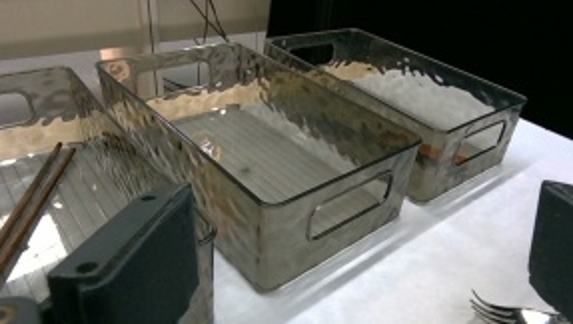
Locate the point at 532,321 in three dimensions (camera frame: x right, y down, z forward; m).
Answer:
(0.168, 0.109, 0.276)

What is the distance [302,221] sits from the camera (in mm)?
270

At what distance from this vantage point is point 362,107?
1.211 feet

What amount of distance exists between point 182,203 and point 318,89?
330 millimetres

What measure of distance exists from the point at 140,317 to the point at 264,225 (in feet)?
0.591

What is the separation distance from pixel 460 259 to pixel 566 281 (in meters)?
0.262

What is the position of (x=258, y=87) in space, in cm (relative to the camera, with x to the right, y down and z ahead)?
(-3.0, -8.3, 49.1)

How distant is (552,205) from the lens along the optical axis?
86 millimetres

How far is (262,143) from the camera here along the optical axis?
455 millimetres

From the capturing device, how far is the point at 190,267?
0.097m

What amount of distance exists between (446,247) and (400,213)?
0.051 m

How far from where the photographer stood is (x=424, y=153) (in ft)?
1.177

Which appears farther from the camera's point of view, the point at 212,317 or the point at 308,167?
the point at 308,167

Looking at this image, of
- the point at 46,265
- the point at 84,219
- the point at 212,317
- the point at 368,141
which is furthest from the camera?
the point at 368,141

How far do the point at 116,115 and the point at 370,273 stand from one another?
26.3cm

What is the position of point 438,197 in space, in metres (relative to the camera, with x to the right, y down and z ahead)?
(0.144, 0.033, 0.396)

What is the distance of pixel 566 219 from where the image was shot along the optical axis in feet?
0.268

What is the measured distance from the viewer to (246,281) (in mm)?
298

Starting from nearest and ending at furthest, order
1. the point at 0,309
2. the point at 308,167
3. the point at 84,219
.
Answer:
the point at 0,309 → the point at 84,219 → the point at 308,167

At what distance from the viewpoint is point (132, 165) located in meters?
0.313

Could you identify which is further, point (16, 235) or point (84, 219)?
point (84, 219)

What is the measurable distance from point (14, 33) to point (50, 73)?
1.195m

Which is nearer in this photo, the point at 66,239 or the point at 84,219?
the point at 66,239
